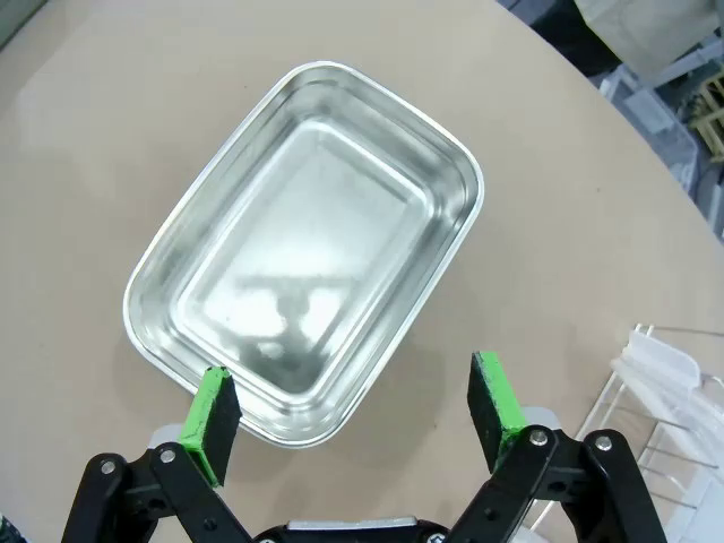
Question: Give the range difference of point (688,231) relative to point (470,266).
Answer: Measured from the camera, point (688,231) sits behind point (470,266) by 5 centimeters.

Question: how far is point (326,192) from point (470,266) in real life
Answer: As the crow flies, point (470,266) to point (326,192) is 11 centimeters.

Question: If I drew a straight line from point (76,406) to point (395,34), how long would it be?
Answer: Point (76,406) and point (395,34) sit about 35 centimeters from each other.

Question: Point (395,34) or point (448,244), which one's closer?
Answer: Out of point (448,244) and point (395,34), closest to the camera is point (448,244).

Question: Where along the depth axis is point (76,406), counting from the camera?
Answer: In this image, the depth of point (76,406) is roughly 22 centimeters.

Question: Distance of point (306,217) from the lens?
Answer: From the lens, point (306,217) is about 25 centimeters away.

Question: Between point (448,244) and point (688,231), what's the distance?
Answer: The direct distance between point (448,244) and point (688,231) works out to 29 centimeters.

